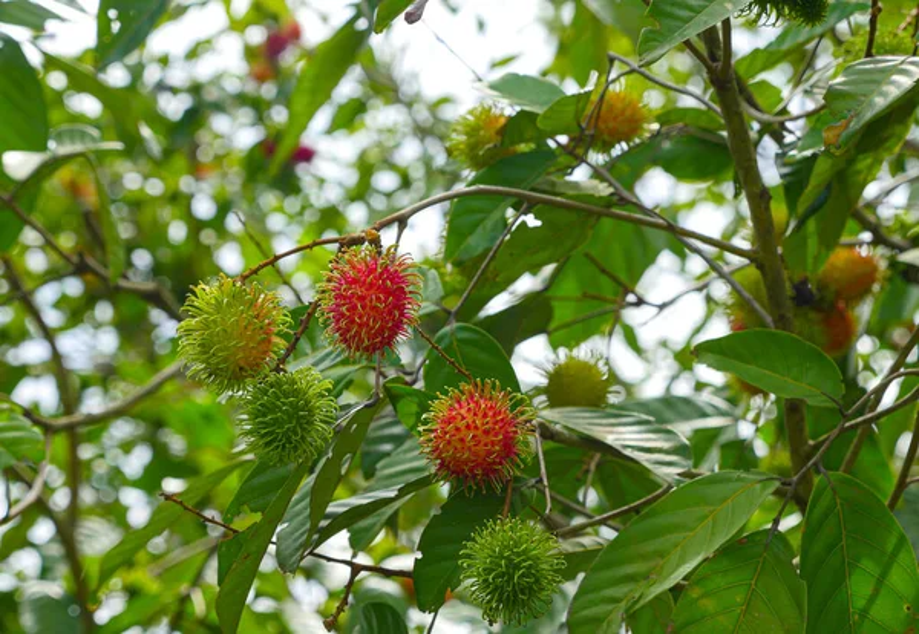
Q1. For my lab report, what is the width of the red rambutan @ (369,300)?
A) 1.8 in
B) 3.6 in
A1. A

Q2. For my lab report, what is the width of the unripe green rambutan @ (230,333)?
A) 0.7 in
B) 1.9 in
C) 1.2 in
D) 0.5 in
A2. B

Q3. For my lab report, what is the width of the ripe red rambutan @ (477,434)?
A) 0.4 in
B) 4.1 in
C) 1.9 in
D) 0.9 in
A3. C

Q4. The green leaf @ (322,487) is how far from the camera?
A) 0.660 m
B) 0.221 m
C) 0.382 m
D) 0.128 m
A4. A

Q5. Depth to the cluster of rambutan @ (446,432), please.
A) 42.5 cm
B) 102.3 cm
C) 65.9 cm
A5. C

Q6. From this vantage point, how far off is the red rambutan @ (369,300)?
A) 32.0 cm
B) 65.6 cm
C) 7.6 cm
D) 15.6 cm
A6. B

